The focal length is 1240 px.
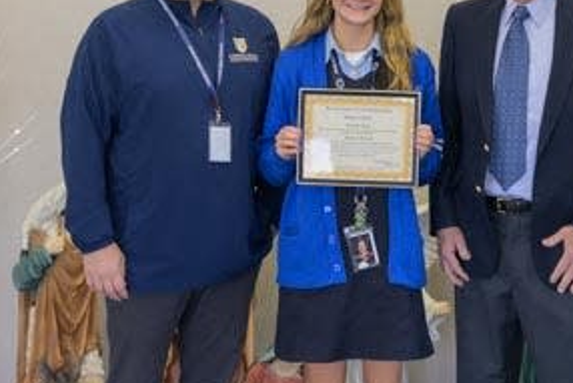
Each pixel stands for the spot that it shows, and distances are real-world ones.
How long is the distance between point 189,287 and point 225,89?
21.1 inches

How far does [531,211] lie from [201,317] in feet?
3.15

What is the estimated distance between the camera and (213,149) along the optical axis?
10.7 feet

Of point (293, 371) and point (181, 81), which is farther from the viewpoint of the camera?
point (293, 371)

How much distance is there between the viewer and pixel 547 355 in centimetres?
327

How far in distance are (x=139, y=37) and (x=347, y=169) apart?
2.12 feet

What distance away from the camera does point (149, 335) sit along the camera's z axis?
3.38 metres

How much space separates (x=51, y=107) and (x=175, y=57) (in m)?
1.58

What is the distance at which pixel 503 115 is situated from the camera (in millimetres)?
3252

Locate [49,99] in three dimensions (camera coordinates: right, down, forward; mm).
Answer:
(-885, -345, 4726)

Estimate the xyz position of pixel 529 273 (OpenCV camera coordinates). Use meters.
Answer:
(0.64, 0.22, 3.25)

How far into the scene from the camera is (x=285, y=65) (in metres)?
3.29

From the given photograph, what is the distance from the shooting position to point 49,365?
4.16 metres

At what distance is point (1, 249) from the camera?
4804 mm

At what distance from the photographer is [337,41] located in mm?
3279

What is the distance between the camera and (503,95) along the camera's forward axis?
325 centimetres

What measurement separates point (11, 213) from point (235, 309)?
5.21 ft

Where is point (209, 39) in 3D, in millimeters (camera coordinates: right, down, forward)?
(-204, -405, 3327)

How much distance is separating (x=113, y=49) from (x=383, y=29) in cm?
71

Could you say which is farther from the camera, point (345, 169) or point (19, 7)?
point (19, 7)

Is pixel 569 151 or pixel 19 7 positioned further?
pixel 19 7
